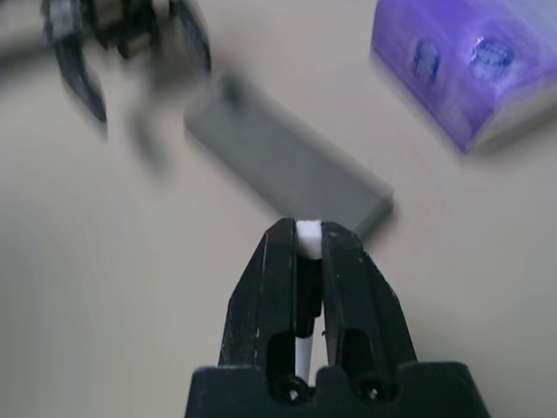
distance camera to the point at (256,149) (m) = 0.271
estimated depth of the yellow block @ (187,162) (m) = Not in this picture
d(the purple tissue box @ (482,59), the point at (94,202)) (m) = 0.284
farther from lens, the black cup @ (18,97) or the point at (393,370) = Not visible
